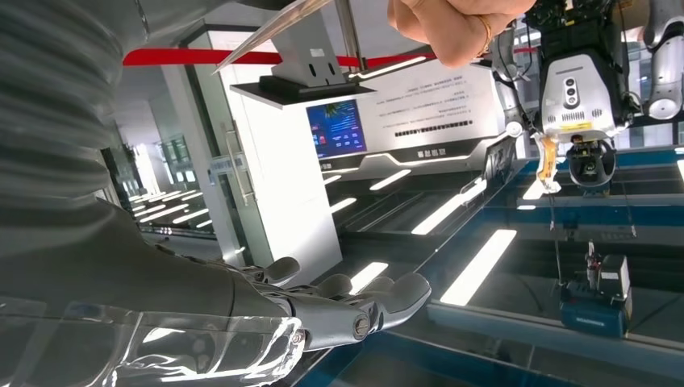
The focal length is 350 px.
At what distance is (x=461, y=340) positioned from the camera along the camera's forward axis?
2.350 m

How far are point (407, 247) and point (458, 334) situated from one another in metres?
1.752

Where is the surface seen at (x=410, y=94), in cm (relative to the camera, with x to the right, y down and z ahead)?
(139.1, -207.8, 698.2)

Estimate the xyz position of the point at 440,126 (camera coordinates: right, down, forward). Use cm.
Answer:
(193.9, -140.8, 680.3)

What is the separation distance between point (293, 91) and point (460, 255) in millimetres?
3136

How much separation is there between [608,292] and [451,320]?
1031 mm

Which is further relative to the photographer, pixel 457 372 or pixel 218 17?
pixel 218 17

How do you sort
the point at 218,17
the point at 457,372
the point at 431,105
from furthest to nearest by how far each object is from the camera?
the point at 431,105
the point at 218,17
the point at 457,372

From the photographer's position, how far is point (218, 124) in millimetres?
3559

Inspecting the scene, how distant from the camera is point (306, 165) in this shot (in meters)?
4.082

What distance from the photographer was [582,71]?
1.473 m

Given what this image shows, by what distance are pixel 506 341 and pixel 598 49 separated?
1731 millimetres

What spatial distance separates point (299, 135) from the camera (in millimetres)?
3970

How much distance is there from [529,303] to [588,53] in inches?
78.19

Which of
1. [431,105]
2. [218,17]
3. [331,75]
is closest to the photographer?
[331,75]

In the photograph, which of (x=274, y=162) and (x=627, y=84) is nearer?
(x=627, y=84)

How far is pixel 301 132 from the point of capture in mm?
3982

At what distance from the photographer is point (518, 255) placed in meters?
3.452

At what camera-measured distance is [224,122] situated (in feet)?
11.445

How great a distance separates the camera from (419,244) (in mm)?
4103

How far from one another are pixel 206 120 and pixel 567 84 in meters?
3.323

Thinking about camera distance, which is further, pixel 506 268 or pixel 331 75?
pixel 506 268

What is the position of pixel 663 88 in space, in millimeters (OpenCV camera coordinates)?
(1262, -430, 1349)
